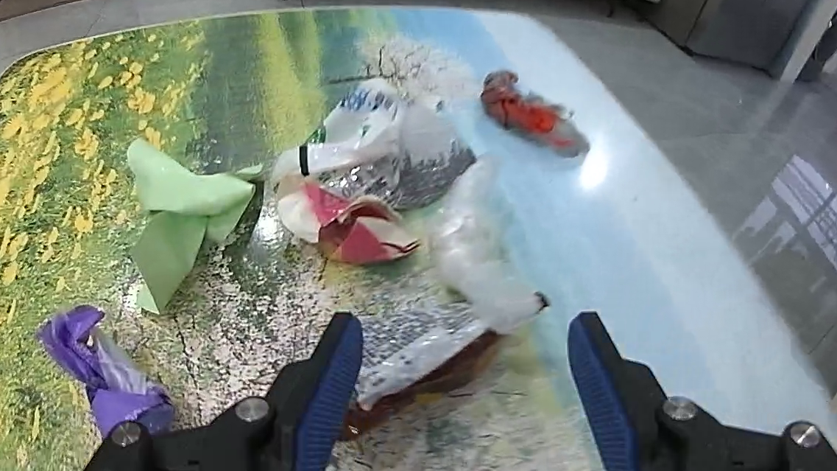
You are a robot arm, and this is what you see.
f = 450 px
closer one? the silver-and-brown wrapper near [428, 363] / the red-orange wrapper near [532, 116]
The silver-and-brown wrapper.
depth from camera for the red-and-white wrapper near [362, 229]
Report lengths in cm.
20.3 cm.
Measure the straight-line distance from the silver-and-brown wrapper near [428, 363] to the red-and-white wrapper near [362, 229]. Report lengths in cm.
7.1 cm.
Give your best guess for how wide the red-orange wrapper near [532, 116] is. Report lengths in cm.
3.3 cm.
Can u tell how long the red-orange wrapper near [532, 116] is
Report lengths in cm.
9.3 cm.
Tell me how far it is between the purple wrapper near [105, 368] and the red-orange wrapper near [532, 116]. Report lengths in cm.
29.5 cm.
